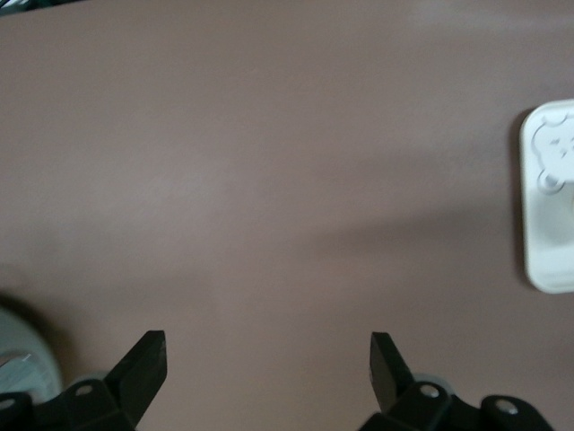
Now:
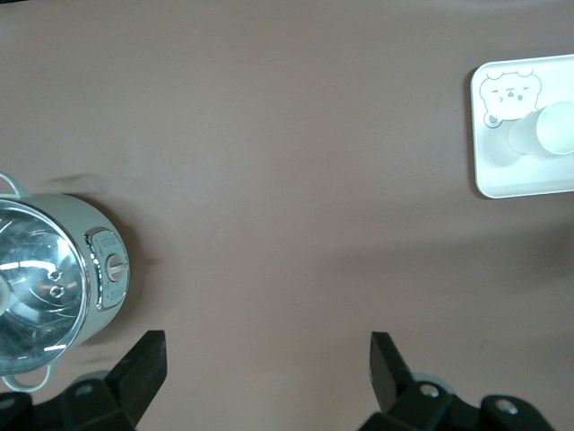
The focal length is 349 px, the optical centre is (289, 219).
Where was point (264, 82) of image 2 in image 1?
[229, 138]
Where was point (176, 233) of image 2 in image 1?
[123, 339]
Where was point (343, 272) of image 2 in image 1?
[343, 386]
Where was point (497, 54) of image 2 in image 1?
[559, 88]
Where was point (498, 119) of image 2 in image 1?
[558, 181]
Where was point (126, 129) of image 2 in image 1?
[50, 206]
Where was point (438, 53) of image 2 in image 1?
[473, 90]
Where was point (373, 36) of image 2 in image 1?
[380, 69]
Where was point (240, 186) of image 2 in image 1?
[204, 278]
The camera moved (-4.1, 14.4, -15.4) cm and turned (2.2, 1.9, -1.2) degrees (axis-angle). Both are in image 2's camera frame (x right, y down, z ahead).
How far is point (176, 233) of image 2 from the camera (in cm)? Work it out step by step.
In image 1: (123, 339)
Lens distortion: small
Corrected for the turn = (123, 339) rotated by (-2.2, -1.9, 1.2) degrees = (103, 353)
Shift in y = 353 - 233 = 120 px
Pixels from centre = 353 - 219 = 134 px
Depth = (focal length * move down - pixels from centre * move ahead) / shift = (349 * 14.4 - 134 * (-15.4)) / 120 = (5025.6 - (-2063.6)) / 120 = 7089.2 / 120 = 59.1 cm
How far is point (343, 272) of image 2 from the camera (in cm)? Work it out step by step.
In image 1: (343, 386)
Lens distortion: small
Corrected for the turn = (343, 386) rotated by (-2.2, -1.9, 1.2) degrees = (328, 403)
Shift in y = 403 - 272 = 131 px
Pixels from centre = 403 - 219 = 184 px
Depth = (focal length * move down - pixels from centre * move ahead) / shift = (349 * 14.4 - 184 * (-15.4)) / 131 = (5025.6 - (-2833.6)) / 131 = 7859.2 / 131 = 60.0 cm
